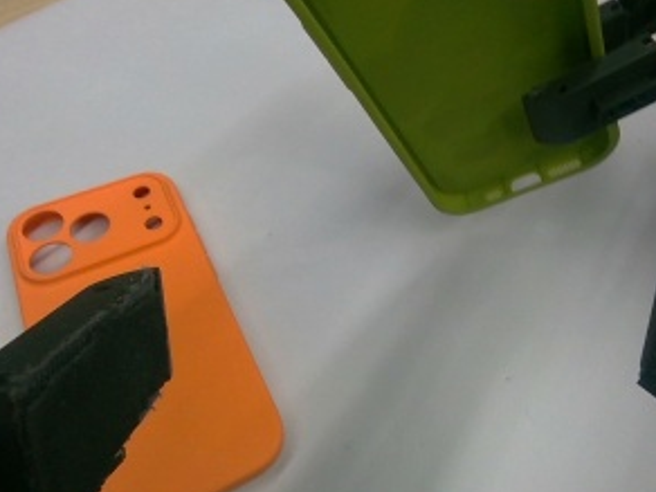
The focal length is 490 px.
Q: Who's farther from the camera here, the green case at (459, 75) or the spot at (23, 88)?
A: The spot at (23, 88).
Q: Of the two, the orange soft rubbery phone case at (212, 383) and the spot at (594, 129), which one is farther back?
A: The orange soft rubbery phone case at (212, 383).
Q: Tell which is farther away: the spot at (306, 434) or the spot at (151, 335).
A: The spot at (306, 434).
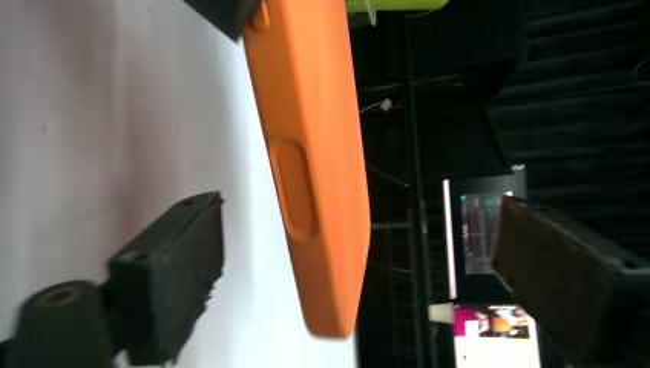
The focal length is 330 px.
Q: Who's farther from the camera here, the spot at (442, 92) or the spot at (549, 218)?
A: The spot at (442, 92).
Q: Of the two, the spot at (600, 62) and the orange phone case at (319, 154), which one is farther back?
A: The spot at (600, 62).
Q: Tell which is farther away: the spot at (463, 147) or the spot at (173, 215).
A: The spot at (463, 147).
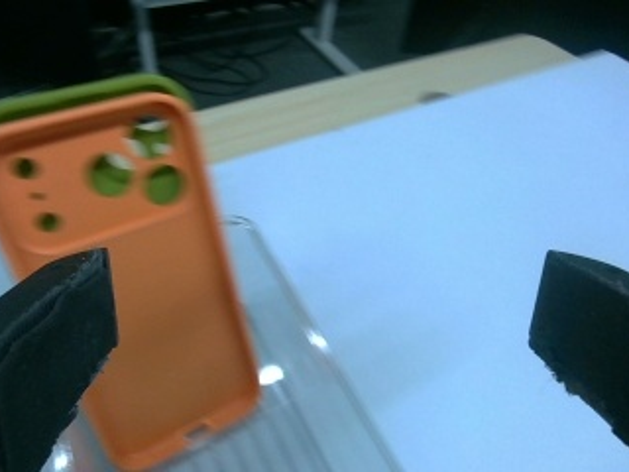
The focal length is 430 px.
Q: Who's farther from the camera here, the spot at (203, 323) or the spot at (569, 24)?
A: The spot at (569, 24).
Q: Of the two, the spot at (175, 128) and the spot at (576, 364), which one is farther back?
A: The spot at (175, 128).
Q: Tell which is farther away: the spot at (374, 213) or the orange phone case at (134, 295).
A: The spot at (374, 213).
